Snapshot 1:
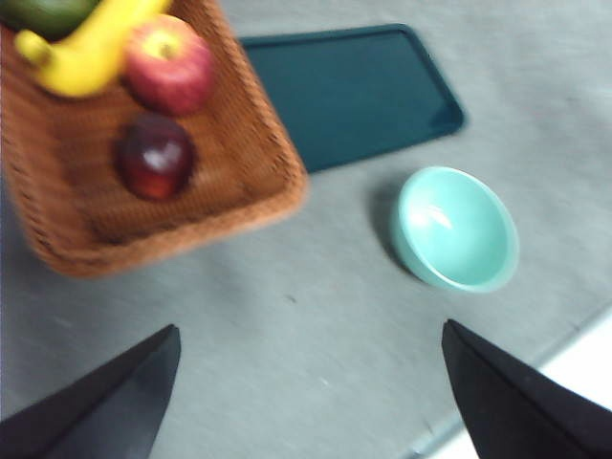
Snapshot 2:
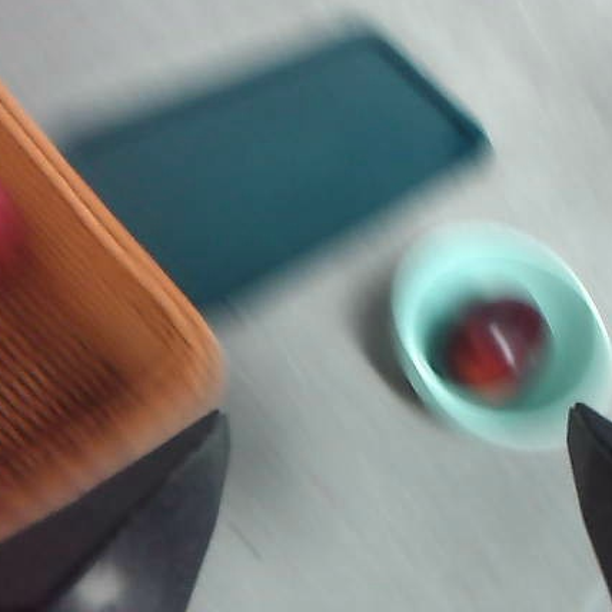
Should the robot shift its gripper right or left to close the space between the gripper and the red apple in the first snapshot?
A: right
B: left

B: left

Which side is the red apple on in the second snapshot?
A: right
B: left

A: right

